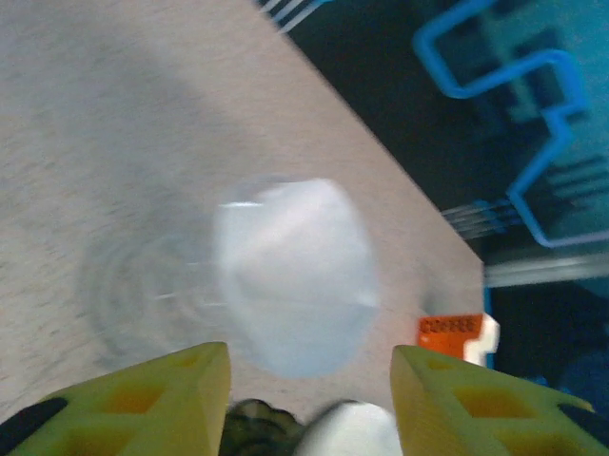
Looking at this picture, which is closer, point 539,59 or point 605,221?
point 539,59

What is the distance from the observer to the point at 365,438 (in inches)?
7.81

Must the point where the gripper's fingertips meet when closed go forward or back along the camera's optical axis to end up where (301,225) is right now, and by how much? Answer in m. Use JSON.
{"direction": "forward", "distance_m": 0.096}

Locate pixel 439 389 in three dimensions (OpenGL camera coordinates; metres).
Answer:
(0.024, -0.029, -0.066)

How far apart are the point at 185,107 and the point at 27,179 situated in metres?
0.162

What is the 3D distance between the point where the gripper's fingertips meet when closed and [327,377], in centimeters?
37.7

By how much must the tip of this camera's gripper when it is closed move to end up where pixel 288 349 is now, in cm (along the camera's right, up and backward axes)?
(-0.9, -2.2, -7.9)

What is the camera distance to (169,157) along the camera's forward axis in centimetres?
35.0

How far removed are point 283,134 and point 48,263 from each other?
304 millimetres

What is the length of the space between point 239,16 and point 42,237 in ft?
1.177

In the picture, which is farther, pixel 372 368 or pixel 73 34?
pixel 372 368

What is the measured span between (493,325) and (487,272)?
1.382ft

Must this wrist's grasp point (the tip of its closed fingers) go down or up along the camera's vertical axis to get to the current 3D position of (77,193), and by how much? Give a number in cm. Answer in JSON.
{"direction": "up", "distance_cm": 6.1}

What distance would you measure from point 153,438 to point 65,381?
0.838 feet

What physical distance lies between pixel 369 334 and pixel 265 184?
0.846 feet

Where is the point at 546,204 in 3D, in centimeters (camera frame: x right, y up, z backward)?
(47.5, 4.5, -72.0)

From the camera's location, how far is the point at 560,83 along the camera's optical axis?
1.667ft

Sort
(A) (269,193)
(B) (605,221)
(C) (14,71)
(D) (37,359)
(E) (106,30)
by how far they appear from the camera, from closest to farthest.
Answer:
(A) (269,193) → (D) (37,359) → (C) (14,71) → (E) (106,30) → (B) (605,221)

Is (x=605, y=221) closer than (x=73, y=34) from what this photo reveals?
No

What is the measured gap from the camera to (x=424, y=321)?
61.9cm

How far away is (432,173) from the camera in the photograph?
0.711 metres

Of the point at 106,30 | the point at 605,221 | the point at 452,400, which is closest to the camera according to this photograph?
the point at 452,400

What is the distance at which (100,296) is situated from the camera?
0.917 ft

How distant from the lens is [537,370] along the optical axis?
31.29 inches

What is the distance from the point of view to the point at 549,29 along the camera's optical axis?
1.491 feet

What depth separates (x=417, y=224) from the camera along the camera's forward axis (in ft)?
2.323

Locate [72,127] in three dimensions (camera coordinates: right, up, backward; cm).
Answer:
(-18.4, 7.9, -29.1)
